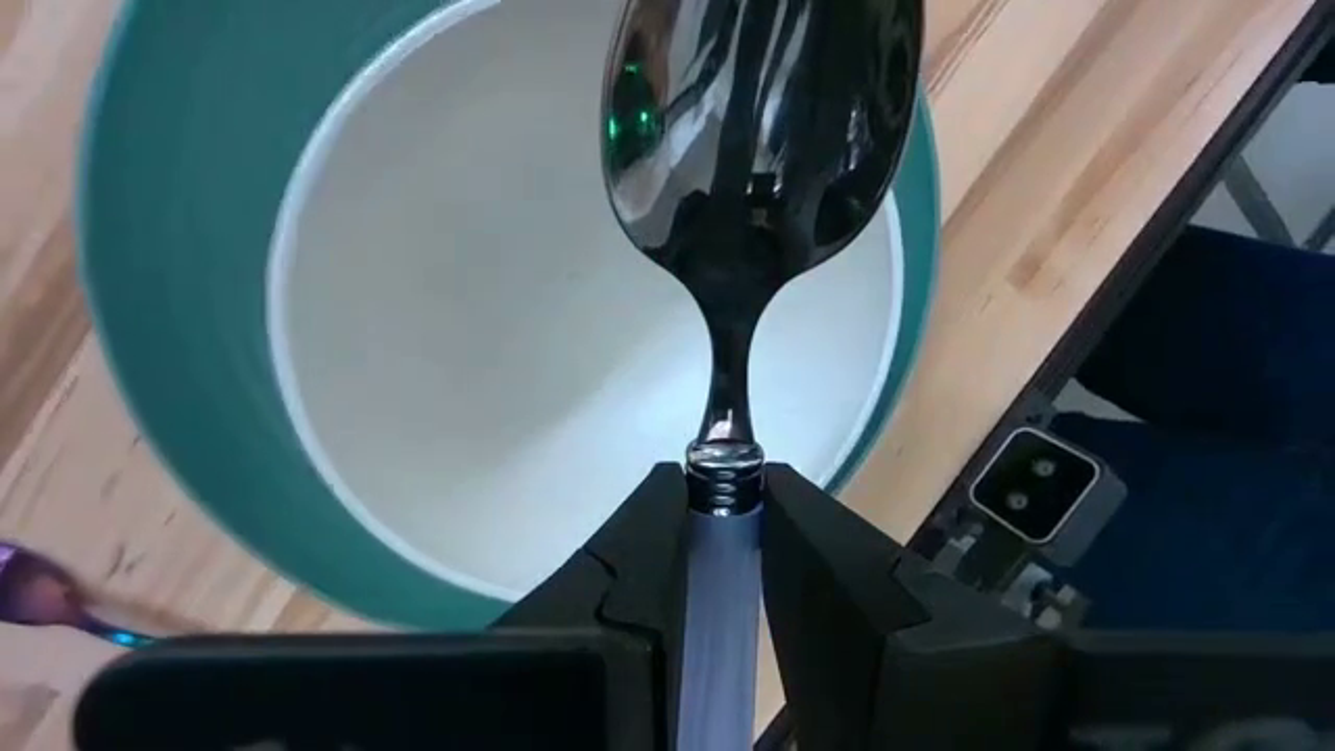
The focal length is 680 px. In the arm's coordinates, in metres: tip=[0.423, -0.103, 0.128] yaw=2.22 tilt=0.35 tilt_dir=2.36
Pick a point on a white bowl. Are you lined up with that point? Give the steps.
White bowl: at (489, 343)
Where the gripper would land: (572, 329)
Gap right in the picture ~ -0.027 m
Gap up in the picture ~ -0.003 m
Picture right, in the arm's axes = (cos(yaw), sin(yaw)) = (cos(2.22), sin(2.22)) = (-0.605, 0.797)
Picture up, in the arm's axes = (-sin(yaw), cos(yaw)) = (-0.797, -0.605)
Move = gap right * picture right + gap up * picture up = -0.027 * (-0.605, 0.797) + (-0.003) * (-0.797, -0.605) = (0.019, -0.020) m
Goal = tip + move = (0.423, -0.103) + (0.019, -0.020) = (0.442, -0.123) m
Length of the move = sqrt(0.019**2 + (-0.020)**2) = 0.028 m
Lined up (within 0.02 m)? 0.028 >= 0.02, so no
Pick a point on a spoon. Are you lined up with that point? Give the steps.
Spoon: at (758, 86)
Where the gripper would land: (572, 329)
Gap right in the picture ~ 0.002 m
Gap up in the picture ~ 0.062 m
Picture right, in the arm's axes = (cos(yaw), sin(yaw)) = (cos(2.22), sin(2.22)) = (-0.605, 0.797)
Picture up, in the arm's axes = (-sin(yaw), cos(yaw)) = (-0.797, -0.605)
Move = gap right * picture right + gap up * picture up = 0.002 * (-0.605, 0.797) + 0.062 * (-0.797, -0.605) = (-0.051, -0.036) m
Goal = tip + move = (0.423, -0.103) + (-0.051, -0.036) = (0.372, -0.139) m
Length of the move = sqrt((-0.051)**2 + (-0.036)**2) = 0.062 m
Lined up (within 0.02 m)? 0.062 >= 0.02, so no
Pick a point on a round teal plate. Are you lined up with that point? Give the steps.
Round teal plate: at (224, 76)
Where the gripper would land: (572, 329)
Gap right in the picture ~ -0.089 m
Gap up in the picture ~ 0.075 m
Picture right, in the arm's axes = (cos(yaw), sin(yaw)) = (cos(2.22), sin(2.22)) = (-0.605, 0.797)
Picture up, in the arm's axes = (-sin(yaw), cos(yaw)) = (-0.797, -0.605)
Move = gap right * picture right + gap up * picture up = -0.089 * (-0.605, 0.797) + 0.075 * (-0.797, -0.605) = (-0.006, -0.116) m
Goal = tip + move = (0.423, -0.103) + (-0.006, -0.116) = (0.417, -0.219) m
Length of the move = sqrt((-0.006)**2 + (-0.116)**2) = 0.116 m
Lined up (within 0.02 m)? 0.116 >= 0.02, so no
